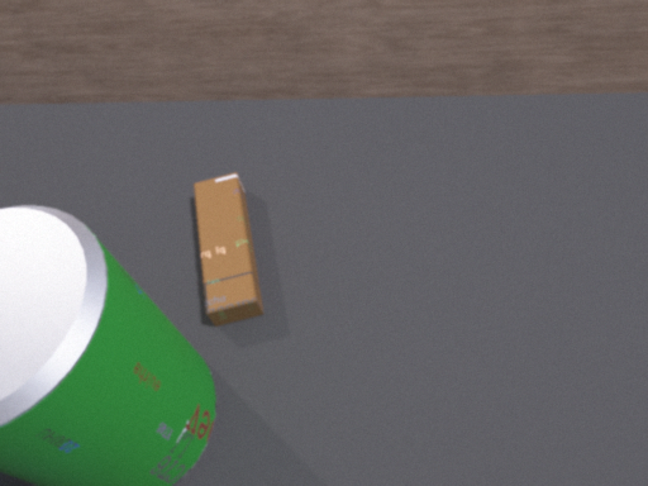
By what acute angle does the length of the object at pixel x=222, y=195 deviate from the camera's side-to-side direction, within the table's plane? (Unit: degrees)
About 79 deg
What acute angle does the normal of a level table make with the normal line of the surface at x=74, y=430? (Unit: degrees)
About 90 deg
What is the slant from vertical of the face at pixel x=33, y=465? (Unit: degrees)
About 0 deg
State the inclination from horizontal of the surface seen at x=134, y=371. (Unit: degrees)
About 90 deg
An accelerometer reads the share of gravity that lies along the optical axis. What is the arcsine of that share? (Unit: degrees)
About 57 deg
